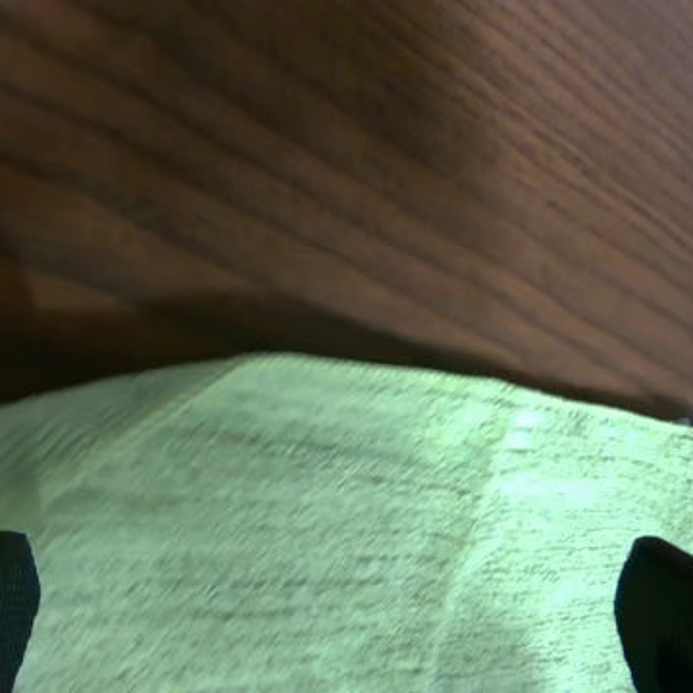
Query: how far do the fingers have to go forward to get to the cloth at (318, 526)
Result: About 5.3cm
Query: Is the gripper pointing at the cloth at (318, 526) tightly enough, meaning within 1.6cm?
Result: No
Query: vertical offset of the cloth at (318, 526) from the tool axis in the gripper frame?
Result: Down: 3.9cm
